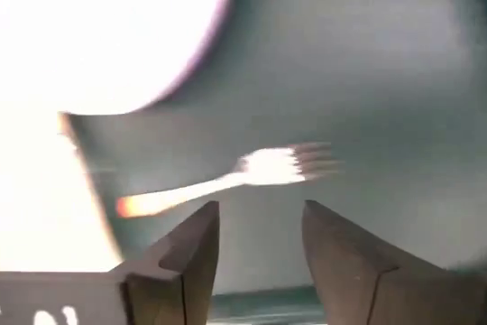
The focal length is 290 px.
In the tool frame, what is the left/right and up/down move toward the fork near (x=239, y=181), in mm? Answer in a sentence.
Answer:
It's 4 millimeters to the left and 38 millimeters down in the gripper's frame.
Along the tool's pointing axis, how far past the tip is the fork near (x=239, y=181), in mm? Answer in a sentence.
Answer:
Along where the gripper points, the separation between its tips and the fork near (x=239, y=181) is 115 millimeters.
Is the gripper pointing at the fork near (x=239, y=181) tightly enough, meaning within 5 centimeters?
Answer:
yep
